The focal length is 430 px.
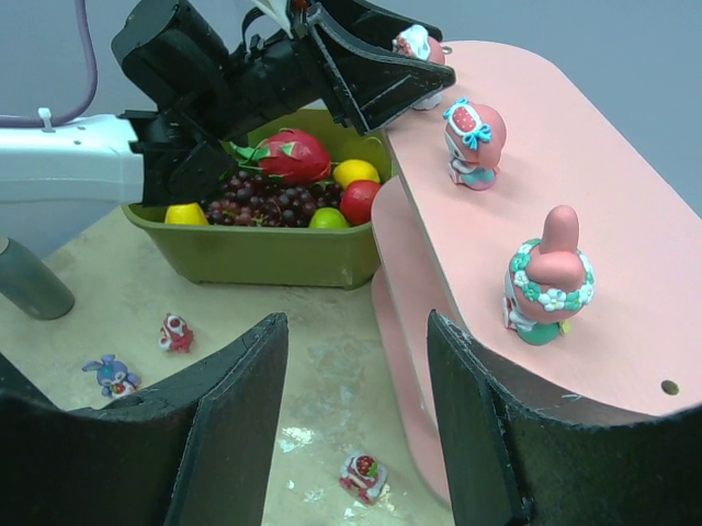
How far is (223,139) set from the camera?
1.265ft

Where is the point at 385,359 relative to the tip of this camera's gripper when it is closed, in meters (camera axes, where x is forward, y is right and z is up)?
(0.472, 0.039, -0.112)

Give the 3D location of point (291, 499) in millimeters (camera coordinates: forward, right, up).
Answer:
(513, -82, -275)

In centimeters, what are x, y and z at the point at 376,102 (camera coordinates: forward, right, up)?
(34.0, 1.3, 13.2)

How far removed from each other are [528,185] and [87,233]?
0.77m

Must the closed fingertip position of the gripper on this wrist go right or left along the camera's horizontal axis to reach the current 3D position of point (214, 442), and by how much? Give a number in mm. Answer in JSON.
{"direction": "left", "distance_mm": 24}

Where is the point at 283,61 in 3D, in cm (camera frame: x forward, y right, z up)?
(33.5, -5.9, 16.2)

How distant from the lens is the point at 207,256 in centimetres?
61.5

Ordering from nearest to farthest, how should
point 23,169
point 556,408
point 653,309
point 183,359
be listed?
point 556,408 < point 653,309 < point 23,169 < point 183,359

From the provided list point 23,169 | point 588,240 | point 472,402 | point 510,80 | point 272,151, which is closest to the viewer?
point 472,402

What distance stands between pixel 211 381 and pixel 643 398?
0.732ft

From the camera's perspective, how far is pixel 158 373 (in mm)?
611

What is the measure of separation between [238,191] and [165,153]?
1.180ft

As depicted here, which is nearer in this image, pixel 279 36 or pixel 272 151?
pixel 279 36

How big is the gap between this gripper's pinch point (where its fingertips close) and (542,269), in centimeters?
10.2

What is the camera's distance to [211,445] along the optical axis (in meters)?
0.07

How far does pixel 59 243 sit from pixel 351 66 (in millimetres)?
704

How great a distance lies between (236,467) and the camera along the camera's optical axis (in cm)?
8.7

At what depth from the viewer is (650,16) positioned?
19.65 inches

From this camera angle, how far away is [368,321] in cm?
66.0

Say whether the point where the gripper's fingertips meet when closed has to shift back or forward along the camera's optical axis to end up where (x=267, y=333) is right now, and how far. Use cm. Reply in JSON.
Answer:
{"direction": "back", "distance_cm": 3.1}

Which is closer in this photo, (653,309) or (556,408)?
(556,408)

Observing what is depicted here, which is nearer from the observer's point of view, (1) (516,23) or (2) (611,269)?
(2) (611,269)

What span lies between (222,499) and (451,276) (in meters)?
0.21

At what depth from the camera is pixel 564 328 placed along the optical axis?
0.770 feet

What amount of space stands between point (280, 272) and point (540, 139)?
0.41m

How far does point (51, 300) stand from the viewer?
0.64 meters
